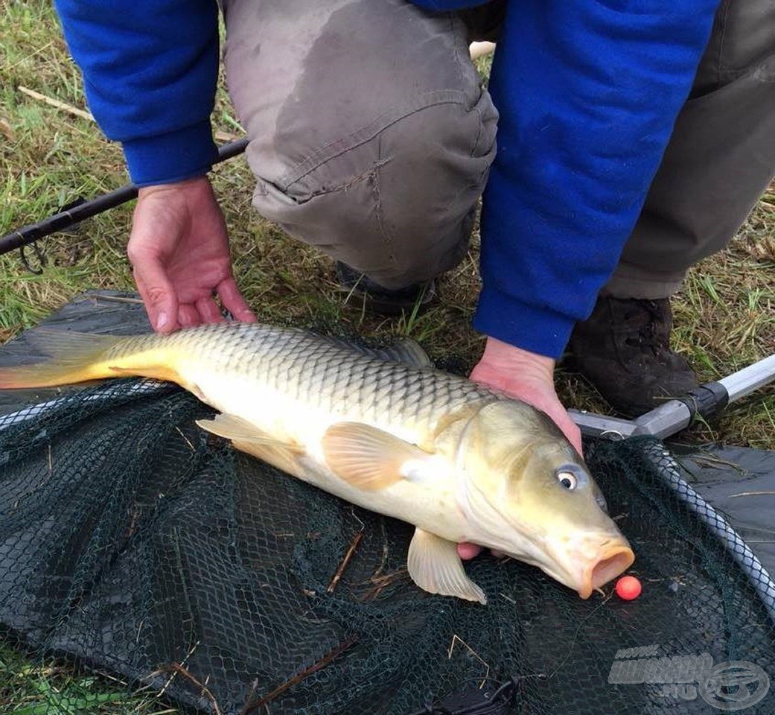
### Can I get the width of the dark shoe seen at (630, 354)?
about 11 cm

### How long is the twig seen at (300, 675) from one end to the other?
about 11 cm

### Quick one: the dark shoe seen at (630, 354) or the twig seen at (300, 675), which is farther out from the camera?
the dark shoe

